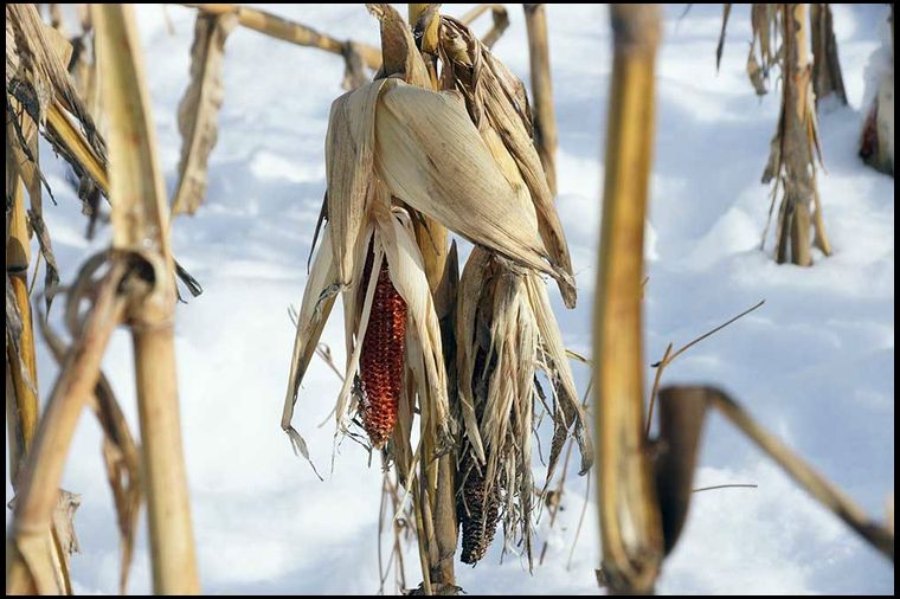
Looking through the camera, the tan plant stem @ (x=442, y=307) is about 148.0 cm away.
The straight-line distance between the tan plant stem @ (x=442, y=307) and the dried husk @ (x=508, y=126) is 18.8 cm.
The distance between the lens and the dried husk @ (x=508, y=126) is 139.4 cm.
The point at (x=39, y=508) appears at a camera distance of 93.2 cm.
